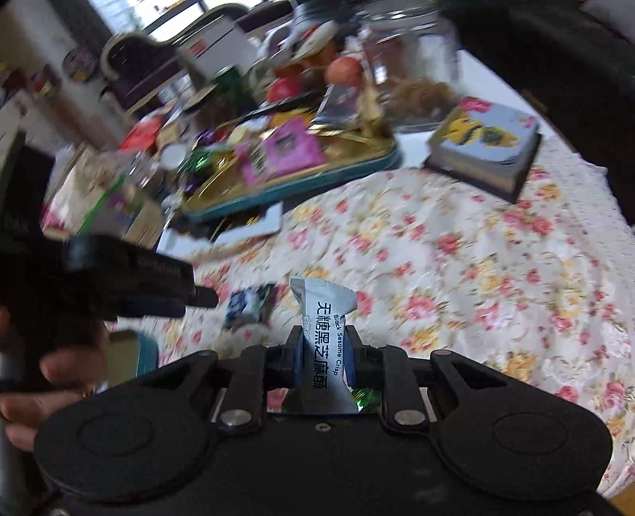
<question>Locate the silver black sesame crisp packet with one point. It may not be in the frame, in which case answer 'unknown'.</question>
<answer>(324, 341)</answer>
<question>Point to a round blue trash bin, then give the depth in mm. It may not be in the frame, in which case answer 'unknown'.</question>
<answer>unknown</answer>
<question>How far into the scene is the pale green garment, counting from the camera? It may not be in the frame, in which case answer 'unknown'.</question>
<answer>unknown</answer>
